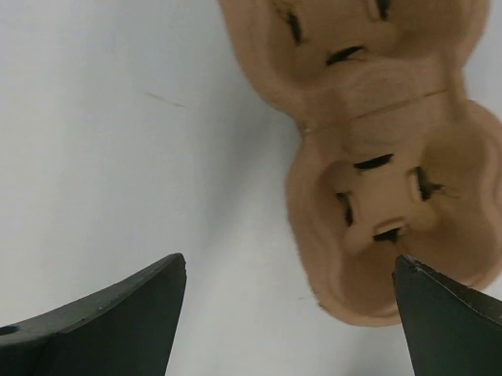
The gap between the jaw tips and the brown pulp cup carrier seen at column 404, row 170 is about 10 cm.
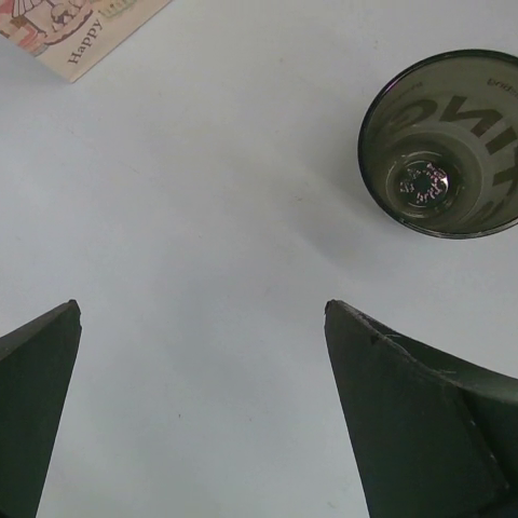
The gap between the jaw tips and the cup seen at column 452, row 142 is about 21 cm.
